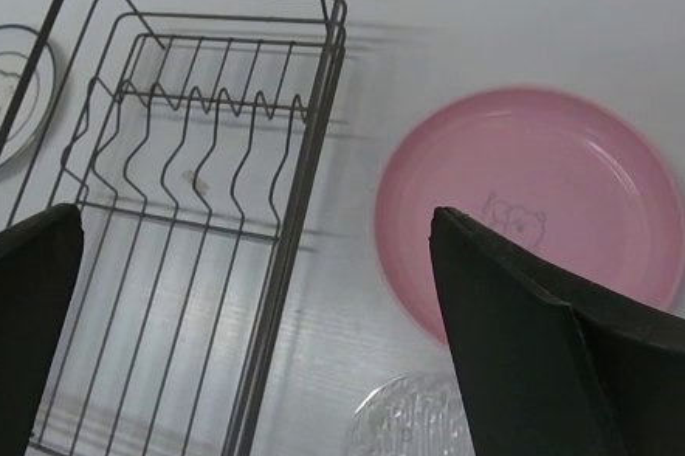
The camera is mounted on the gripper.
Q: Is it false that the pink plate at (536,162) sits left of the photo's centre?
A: yes
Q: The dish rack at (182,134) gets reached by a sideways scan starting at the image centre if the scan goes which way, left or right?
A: left
